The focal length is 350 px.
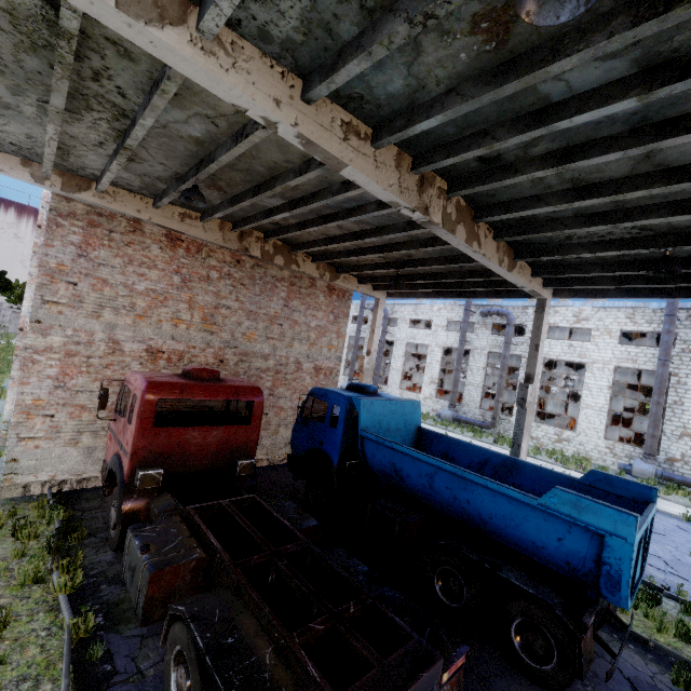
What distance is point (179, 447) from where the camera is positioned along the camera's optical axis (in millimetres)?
7516

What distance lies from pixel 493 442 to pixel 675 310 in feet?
44.9

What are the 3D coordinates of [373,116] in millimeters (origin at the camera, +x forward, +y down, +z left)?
(4910, -3261, -391)

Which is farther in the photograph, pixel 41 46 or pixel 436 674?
pixel 41 46

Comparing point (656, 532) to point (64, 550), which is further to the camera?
point (656, 532)

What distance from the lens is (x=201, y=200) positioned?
22.9 ft

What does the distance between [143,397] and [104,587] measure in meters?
3.45

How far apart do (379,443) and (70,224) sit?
9711mm

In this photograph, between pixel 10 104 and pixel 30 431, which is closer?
pixel 10 104

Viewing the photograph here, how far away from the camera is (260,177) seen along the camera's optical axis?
291 inches

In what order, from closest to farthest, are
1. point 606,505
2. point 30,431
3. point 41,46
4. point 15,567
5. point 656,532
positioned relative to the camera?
1. point 41,46
2. point 606,505
3. point 15,567
4. point 30,431
5. point 656,532

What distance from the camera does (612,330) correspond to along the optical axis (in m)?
24.2

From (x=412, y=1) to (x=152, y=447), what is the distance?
8.02 metres

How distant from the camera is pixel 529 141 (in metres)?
5.12

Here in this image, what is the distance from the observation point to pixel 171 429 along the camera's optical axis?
24.1ft

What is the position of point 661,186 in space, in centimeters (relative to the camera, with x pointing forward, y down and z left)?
(516, -238, -472)

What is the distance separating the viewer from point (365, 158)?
16.8 feet

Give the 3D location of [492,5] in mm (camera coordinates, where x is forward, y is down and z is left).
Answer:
(3146, -3092, -1342)

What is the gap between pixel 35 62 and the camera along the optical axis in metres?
4.54

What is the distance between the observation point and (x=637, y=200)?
600 cm

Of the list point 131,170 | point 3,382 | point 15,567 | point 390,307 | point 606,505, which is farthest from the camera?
point 390,307

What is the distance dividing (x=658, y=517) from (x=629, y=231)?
48.8 ft

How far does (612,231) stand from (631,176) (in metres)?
1.99
